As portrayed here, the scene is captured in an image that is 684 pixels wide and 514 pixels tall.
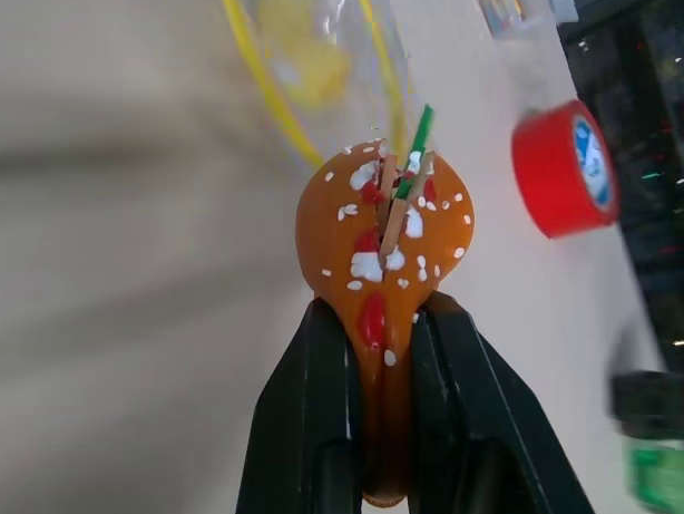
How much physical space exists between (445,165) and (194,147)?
0.094m

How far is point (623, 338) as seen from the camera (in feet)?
1.567

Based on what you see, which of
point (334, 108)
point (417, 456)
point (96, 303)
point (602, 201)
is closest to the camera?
point (417, 456)

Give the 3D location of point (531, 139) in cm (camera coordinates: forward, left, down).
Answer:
(36.3, -15.6, -9.6)

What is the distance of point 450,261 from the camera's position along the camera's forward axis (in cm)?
8.3

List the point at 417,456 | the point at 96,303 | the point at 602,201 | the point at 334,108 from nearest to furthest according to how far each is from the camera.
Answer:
1. the point at 417,456
2. the point at 96,303
3. the point at 334,108
4. the point at 602,201

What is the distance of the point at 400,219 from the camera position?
0.076 m

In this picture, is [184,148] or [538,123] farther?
[538,123]

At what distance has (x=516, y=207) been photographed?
0.350 metres

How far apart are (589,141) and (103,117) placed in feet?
1.264

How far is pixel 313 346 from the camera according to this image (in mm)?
68

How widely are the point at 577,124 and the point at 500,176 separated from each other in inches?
3.47

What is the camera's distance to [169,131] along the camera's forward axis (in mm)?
144

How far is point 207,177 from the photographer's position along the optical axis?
15.0 centimetres

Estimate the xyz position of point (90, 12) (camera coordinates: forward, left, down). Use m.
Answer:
(0.131, 0.077, -0.075)

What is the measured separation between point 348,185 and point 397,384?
37 mm

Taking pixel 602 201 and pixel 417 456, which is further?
pixel 602 201

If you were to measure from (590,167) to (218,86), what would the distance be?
0.341 meters

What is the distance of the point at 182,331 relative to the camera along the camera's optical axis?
0.132 metres

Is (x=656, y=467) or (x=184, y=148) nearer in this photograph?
(x=184, y=148)

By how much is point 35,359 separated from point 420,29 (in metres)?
0.283

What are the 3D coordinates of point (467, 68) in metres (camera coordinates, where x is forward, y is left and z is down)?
(0.333, -0.095, -0.142)

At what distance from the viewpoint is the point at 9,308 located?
10.3 cm
